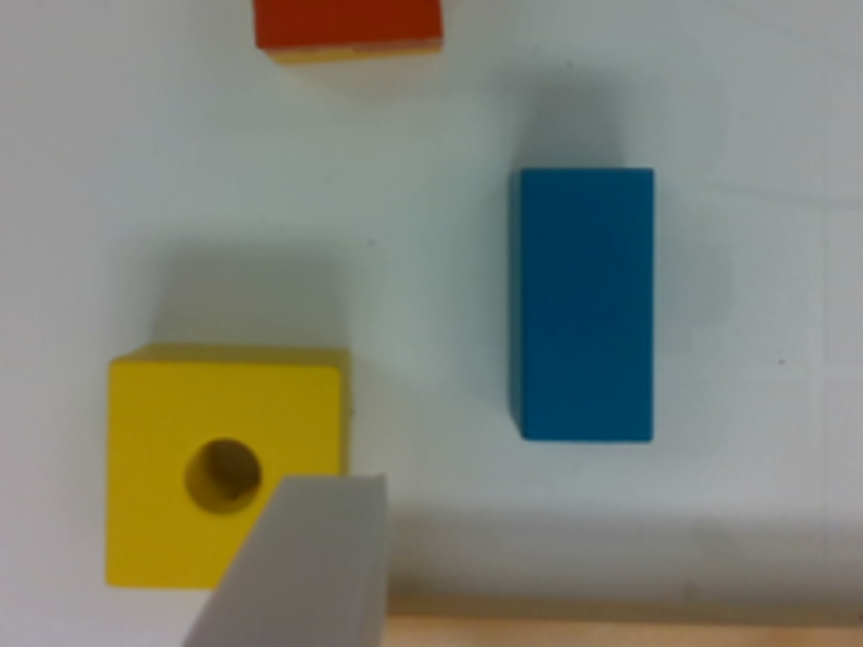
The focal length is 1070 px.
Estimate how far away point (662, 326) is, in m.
0.260
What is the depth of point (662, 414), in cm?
26.1
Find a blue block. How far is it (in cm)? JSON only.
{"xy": [581, 222], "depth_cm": 23.0}
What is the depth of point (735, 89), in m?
0.257
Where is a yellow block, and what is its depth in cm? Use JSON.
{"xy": [214, 424], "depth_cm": 23.1}
